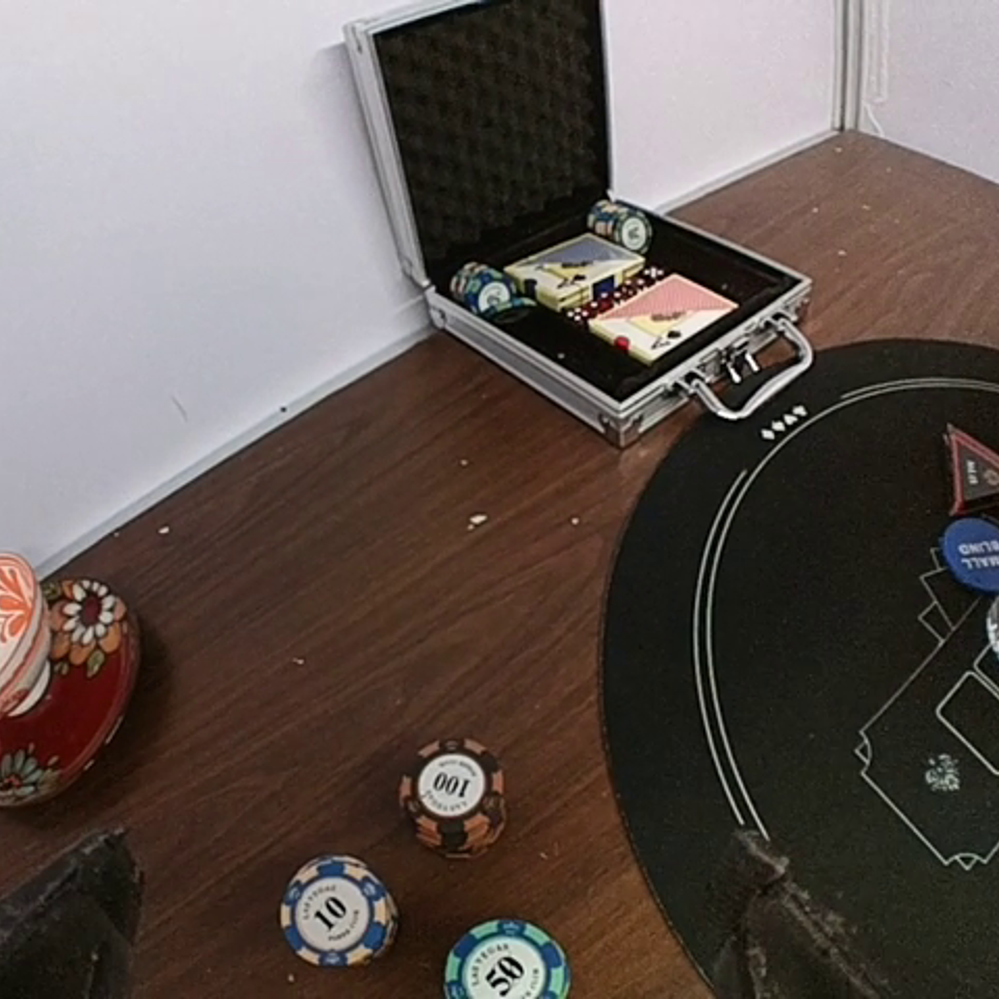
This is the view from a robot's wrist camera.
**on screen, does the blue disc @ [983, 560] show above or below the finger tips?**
Above.

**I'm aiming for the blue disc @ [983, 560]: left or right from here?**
Right.

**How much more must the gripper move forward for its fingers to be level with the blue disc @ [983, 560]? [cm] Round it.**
Approx. 19 centimetres.

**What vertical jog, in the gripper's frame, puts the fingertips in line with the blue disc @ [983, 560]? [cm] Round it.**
Down: 5 centimetres.

